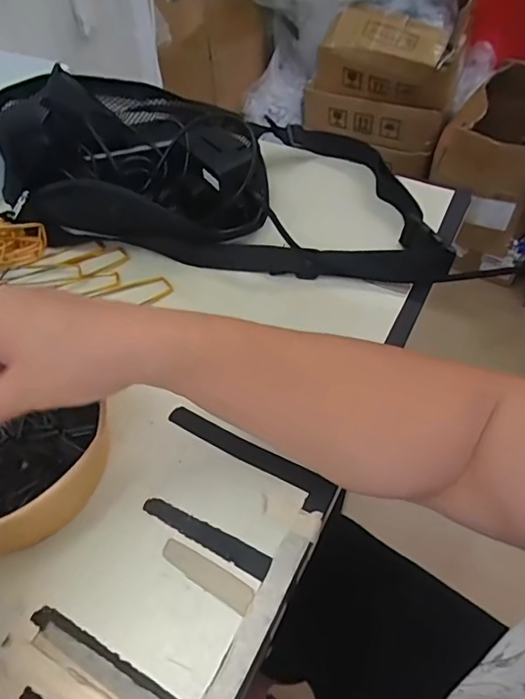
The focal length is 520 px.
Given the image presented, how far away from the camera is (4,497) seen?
0.319 meters

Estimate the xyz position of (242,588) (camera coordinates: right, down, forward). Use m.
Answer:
(-0.012, 0.138, 0.301)

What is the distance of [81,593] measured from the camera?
0.995ft

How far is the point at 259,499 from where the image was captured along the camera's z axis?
1.098 feet

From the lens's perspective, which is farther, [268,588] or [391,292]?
[391,292]

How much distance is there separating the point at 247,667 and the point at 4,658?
0.131 meters

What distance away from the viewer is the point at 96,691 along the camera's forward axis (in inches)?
10.67

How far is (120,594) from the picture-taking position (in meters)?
0.301

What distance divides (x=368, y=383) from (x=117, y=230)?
297mm

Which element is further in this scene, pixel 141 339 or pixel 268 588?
pixel 268 588

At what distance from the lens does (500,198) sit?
4.105ft

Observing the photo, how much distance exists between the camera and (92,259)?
1.564ft

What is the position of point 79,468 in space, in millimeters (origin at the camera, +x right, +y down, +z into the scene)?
(-109, 71, 309)

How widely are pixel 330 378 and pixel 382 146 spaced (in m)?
1.402

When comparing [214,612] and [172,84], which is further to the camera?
[172,84]

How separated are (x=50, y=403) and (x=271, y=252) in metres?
0.254

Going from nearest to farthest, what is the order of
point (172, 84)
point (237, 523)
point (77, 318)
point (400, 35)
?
point (77, 318) < point (237, 523) < point (400, 35) < point (172, 84)

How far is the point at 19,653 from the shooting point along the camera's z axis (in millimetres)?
282

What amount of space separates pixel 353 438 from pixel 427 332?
1.187 metres

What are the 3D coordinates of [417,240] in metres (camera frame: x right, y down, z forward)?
(0.134, -0.094, 0.450)

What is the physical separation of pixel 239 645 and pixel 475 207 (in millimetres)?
1268

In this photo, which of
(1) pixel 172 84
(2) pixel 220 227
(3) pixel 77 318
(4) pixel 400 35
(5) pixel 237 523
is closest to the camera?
(3) pixel 77 318

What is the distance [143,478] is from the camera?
0.347 meters
